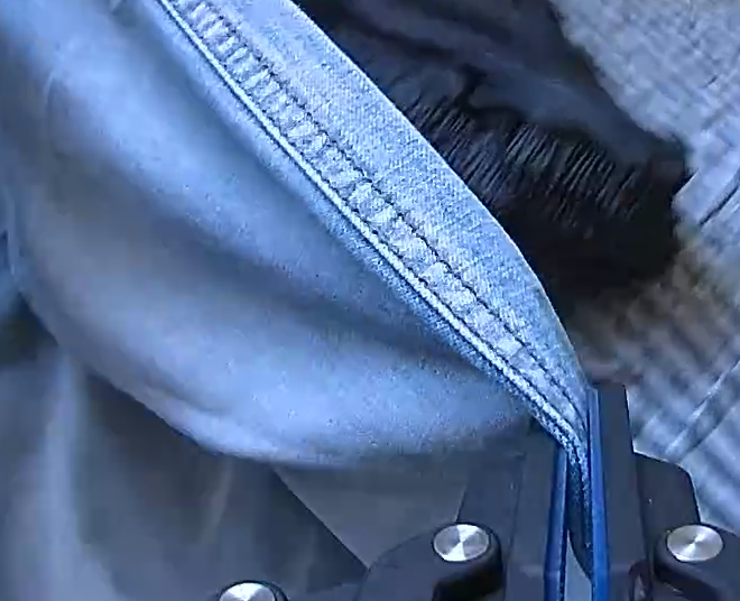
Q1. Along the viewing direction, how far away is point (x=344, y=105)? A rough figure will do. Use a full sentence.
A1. The range from the camera to point (x=344, y=105) is 11 cm.

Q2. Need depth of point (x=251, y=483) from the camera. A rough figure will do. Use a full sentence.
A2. Point (x=251, y=483) sits 27 cm from the camera.

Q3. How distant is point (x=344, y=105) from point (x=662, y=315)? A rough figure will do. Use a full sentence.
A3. The direct distance between point (x=662, y=315) and point (x=344, y=105) works out to 30 cm.

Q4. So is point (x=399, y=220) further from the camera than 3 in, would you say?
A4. yes

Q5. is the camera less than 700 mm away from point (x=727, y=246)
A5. yes

